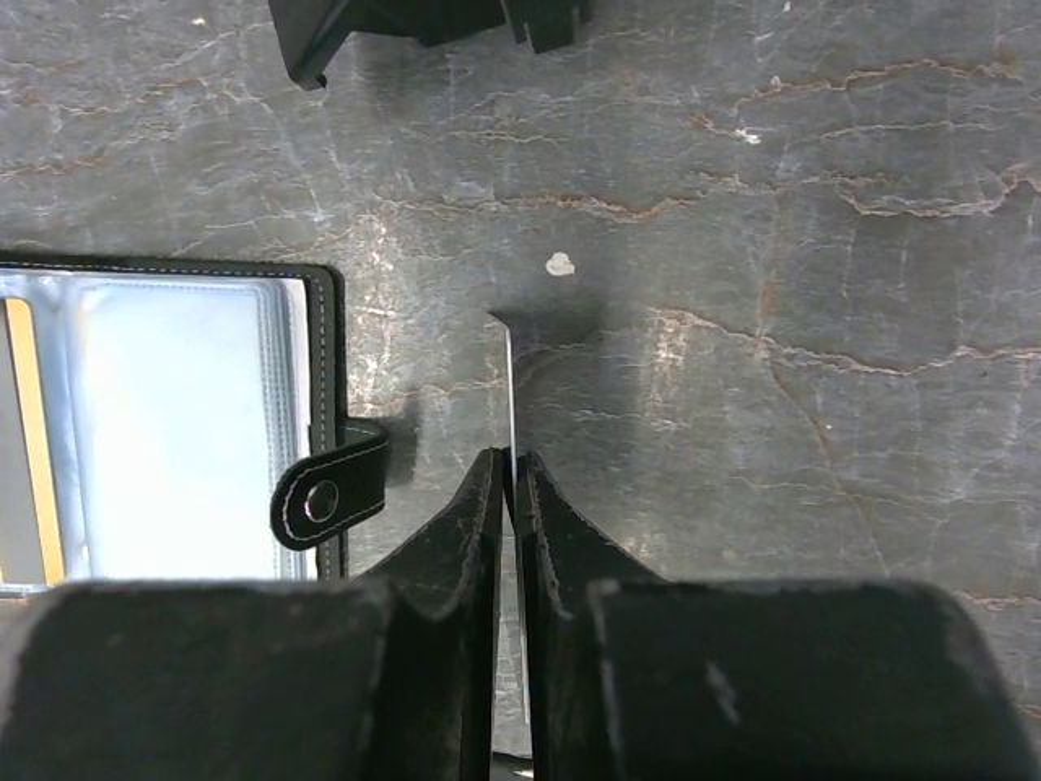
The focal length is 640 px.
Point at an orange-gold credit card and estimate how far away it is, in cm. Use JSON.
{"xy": [30, 541], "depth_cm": 18.8}
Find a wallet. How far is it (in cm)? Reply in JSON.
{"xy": [174, 389], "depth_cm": 18.4}
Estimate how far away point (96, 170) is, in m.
0.174
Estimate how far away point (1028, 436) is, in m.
0.164
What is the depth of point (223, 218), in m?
0.173
